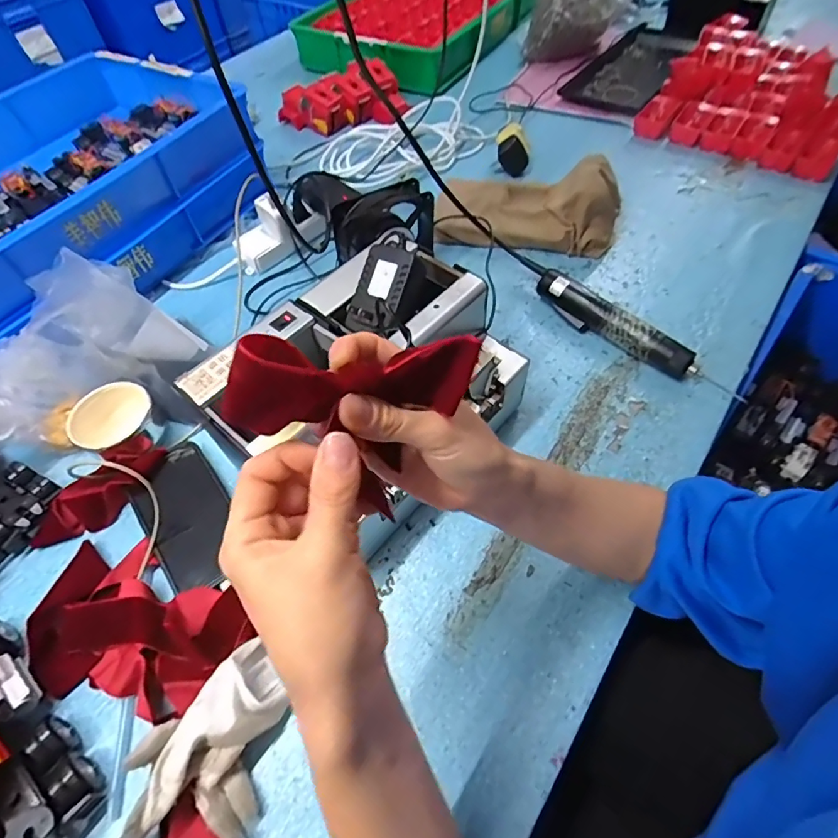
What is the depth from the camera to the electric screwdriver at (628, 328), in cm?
56.0
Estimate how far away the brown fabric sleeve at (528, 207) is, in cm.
68.3
